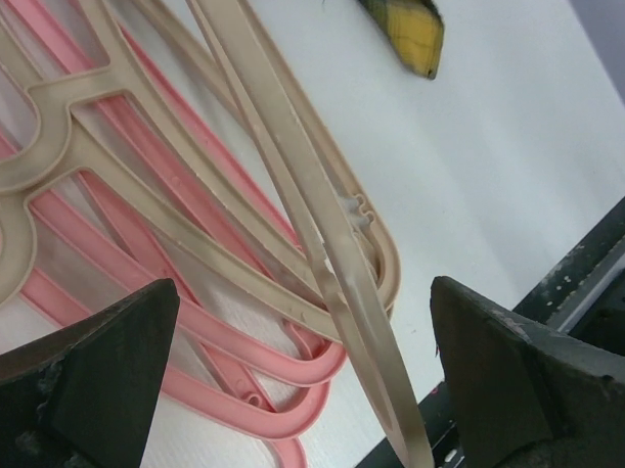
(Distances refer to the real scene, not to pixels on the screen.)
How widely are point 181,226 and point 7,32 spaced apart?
0.444 ft

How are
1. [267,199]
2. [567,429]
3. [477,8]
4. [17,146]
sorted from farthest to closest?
[477,8], [267,199], [17,146], [567,429]

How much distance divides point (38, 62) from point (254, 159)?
0.444 feet

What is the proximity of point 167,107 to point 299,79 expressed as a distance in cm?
11.5

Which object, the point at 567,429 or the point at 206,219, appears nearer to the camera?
the point at 567,429

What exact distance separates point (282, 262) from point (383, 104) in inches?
6.88

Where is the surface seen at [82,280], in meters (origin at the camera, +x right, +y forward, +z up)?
(-0.119, 0.227, -0.024)

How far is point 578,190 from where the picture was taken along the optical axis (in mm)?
471

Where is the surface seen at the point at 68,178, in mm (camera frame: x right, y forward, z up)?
(-130, 232, 30)

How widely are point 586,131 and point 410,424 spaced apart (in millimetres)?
511

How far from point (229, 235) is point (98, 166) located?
83 millimetres

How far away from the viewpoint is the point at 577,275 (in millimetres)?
451

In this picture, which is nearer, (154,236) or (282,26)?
(154,236)

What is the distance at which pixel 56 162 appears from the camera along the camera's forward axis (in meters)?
0.215

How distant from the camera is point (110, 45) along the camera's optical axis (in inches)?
10.04

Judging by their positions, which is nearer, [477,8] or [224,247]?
[224,247]

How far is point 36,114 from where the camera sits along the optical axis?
0.220 m

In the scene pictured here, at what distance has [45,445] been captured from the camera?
74 mm

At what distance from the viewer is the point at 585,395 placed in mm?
68

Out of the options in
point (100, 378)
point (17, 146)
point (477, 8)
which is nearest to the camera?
point (100, 378)

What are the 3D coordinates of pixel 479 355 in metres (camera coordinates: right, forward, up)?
(0.041, 0.109, -0.030)

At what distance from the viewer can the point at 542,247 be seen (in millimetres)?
424

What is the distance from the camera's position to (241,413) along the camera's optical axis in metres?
0.251
